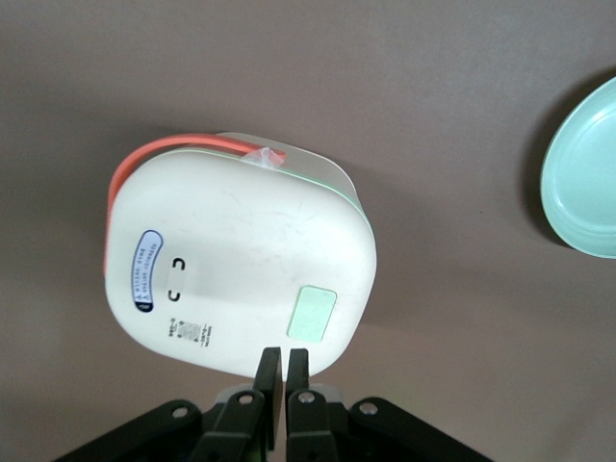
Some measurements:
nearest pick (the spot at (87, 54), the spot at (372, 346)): the spot at (87, 54)
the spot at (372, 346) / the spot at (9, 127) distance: 49.2 centimeters
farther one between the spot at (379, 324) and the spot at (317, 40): the spot at (379, 324)
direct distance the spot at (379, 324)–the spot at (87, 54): 44.3 centimeters
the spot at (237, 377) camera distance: 51.4 centimeters
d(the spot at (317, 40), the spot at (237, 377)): 43.2 centimeters
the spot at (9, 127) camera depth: 39.8 centimeters
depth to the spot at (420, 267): 44.0 centimeters
